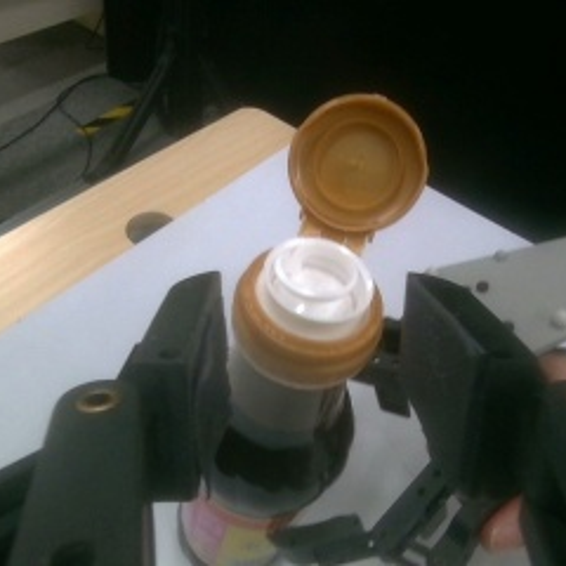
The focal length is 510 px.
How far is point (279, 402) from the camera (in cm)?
15.2
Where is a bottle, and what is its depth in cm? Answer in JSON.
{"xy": [307, 300], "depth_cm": 12.9}
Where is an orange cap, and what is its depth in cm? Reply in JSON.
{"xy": [357, 152], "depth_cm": 14.7}
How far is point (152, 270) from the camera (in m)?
0.436
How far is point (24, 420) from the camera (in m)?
0.338
